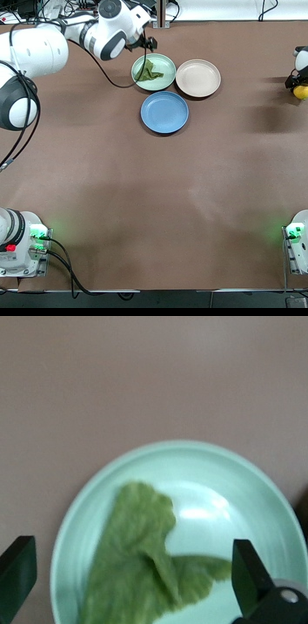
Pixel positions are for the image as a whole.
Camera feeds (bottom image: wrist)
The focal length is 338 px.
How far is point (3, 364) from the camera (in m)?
0.299
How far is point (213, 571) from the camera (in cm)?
25.2
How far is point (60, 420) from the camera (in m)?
0.293
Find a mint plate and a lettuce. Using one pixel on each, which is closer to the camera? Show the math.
Mint plate: pixel (240, 494), depth ≈ 27.9 cm
Lettuce: pixel (136, 572), depth ≈ 25.2 cm
Depths: 25.2 < 27.9
Answer: lettuce
